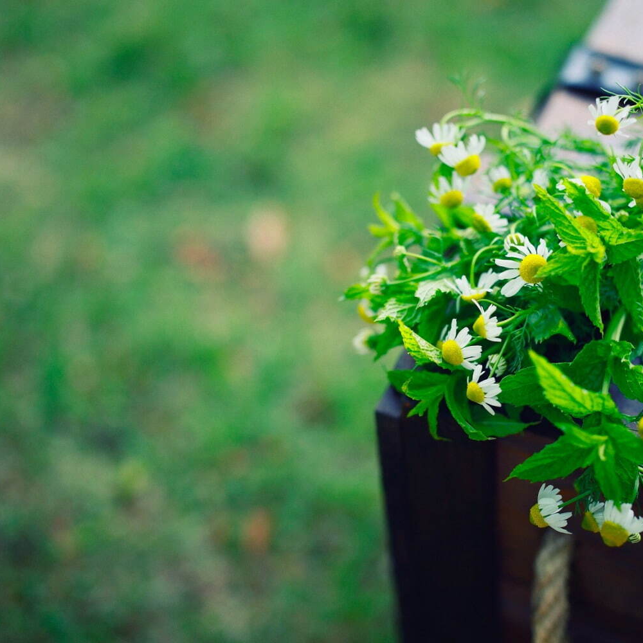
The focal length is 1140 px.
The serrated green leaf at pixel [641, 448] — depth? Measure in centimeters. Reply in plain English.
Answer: Estimated at 42.8 cm.
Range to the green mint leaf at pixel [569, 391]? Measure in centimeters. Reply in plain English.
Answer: Its depth is about 43.0 cm.
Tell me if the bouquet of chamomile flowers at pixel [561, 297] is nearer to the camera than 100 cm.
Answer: yes
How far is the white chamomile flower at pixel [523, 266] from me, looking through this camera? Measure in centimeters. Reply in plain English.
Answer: It's about 45.9 cm away.
